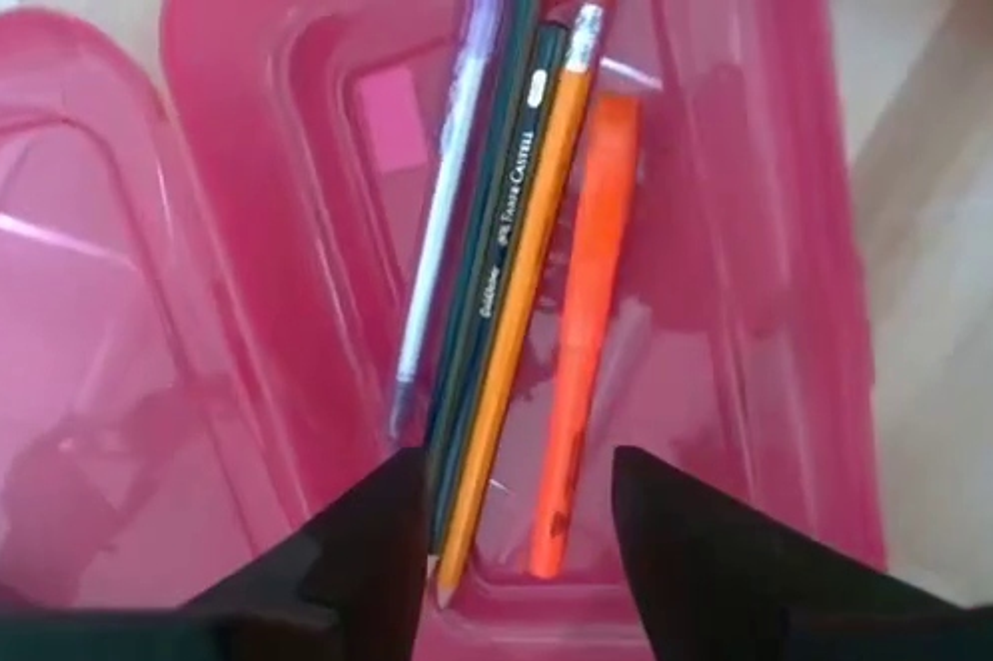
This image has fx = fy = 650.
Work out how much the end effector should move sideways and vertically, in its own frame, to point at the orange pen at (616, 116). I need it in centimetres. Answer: Right 2.6 cm, up 5.9 cm
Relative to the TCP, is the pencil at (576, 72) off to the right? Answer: Yes
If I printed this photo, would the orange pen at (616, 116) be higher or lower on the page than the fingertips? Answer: Higher
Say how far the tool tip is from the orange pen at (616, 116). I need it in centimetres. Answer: 9.3 cm
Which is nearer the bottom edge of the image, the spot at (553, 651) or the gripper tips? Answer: The spot at (553, 651)
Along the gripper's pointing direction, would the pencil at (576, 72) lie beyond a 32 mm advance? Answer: Yes
